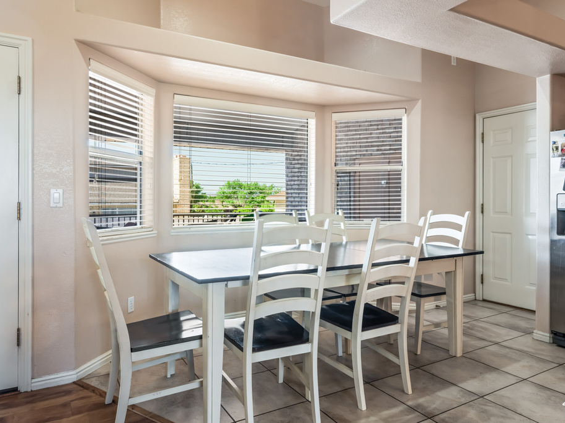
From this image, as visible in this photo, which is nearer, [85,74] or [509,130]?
[85,74]

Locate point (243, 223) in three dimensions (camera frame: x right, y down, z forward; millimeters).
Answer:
(-391, 123, 3631)

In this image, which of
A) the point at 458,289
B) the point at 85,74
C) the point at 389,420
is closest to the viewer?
the point at 389,420

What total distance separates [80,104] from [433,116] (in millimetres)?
3397

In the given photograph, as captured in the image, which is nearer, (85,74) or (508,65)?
(85,74)

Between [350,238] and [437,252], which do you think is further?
[350,238]

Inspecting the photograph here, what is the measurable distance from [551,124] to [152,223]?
3.43 meters

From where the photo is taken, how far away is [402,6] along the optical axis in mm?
2104

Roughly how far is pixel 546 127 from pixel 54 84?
371cm

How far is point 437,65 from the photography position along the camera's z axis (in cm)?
403

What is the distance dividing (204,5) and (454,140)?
296 cm

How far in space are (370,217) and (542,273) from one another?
1613 millimetres

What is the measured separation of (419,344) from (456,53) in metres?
2.20

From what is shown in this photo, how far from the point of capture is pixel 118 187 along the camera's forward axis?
9.21 feet

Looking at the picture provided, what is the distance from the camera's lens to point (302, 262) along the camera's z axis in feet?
5.70

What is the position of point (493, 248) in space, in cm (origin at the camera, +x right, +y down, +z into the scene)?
(239, 42, 422)

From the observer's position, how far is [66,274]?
2259 millimetres

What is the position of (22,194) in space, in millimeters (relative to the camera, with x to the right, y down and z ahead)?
(-1553, -100, 2142)

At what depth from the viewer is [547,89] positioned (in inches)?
122

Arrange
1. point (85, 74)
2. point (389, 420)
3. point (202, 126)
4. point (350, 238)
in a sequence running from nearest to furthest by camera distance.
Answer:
point (389, 420)
point (85, 74)
point (202, 126)
point (350, 238)

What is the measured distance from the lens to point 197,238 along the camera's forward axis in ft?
10.9

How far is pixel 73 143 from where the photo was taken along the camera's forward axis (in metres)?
2.28

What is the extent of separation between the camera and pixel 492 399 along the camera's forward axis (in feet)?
7.06
